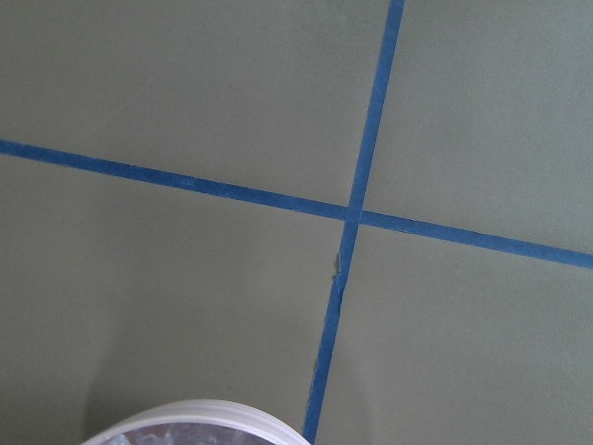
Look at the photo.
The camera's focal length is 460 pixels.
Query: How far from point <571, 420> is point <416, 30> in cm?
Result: ~30.2 centimetres
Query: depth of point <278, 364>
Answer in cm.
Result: ~33.2 centimetres
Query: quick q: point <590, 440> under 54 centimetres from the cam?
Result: yes
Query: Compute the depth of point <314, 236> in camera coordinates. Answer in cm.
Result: ~33.1 centimetres
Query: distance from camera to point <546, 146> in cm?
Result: ~33.0 centimetres
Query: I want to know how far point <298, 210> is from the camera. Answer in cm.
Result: ~33.1 centimetres
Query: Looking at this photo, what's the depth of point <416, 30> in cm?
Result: ~32.8 centimetres
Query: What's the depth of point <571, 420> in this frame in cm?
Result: ~33.4 centimetres
